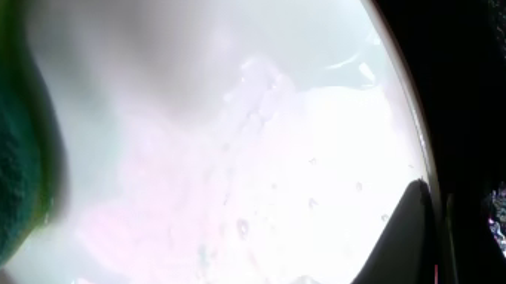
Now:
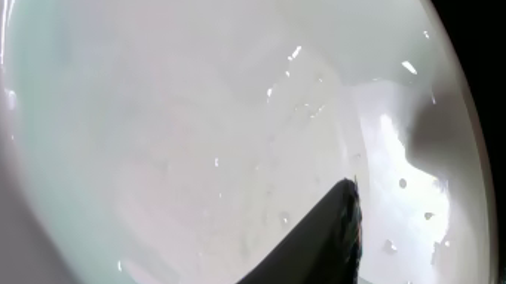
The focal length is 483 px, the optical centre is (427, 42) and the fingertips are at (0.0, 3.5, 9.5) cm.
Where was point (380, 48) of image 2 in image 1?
[329, 50]
